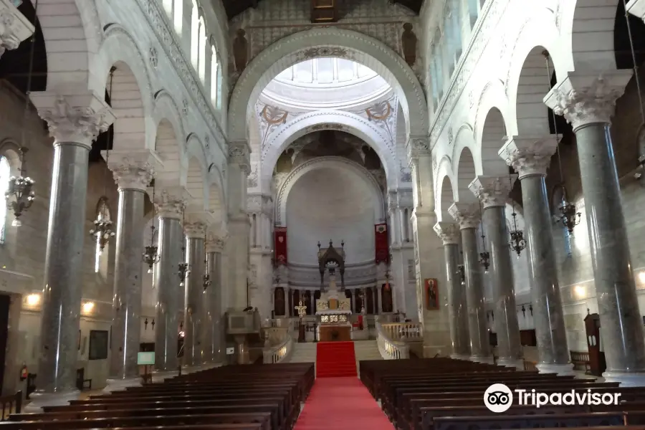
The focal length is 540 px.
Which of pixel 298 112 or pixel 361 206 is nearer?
pixel 298 112

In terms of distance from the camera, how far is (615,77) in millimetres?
9469

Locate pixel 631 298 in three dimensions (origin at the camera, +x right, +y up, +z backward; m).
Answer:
(5.13, -1.39, -8.91)

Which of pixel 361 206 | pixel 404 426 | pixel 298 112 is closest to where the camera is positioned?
pixel 404 426

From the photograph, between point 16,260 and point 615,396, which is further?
point 16,260

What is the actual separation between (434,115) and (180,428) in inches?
739

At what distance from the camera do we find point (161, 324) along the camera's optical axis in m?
14.8

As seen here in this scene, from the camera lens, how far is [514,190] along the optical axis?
23344 mm

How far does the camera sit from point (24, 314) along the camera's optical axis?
15.9 m

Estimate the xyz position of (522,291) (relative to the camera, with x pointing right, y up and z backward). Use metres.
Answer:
(9.01, -3.45, -24.19)

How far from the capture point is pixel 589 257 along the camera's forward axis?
1828cm

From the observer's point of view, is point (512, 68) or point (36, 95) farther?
point (512, 68)

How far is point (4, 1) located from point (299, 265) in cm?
3434

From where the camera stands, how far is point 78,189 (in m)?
9.61

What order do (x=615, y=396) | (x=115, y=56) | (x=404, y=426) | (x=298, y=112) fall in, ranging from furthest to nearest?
(x=298, y=112) → (x=115, y=56) → (x=404, y=426) → (x=615, y=396)

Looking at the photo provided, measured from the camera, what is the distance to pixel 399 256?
3388 centimetres

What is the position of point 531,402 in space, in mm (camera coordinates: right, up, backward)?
(2492, -2235, -6391)

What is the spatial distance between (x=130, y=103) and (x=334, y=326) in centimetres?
1780

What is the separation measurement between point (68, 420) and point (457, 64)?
51.7 ft

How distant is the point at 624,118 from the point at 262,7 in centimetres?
1550

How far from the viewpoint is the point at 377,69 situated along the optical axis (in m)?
24.4

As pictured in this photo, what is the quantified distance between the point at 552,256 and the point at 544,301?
3.44ft

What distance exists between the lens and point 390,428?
9312mm
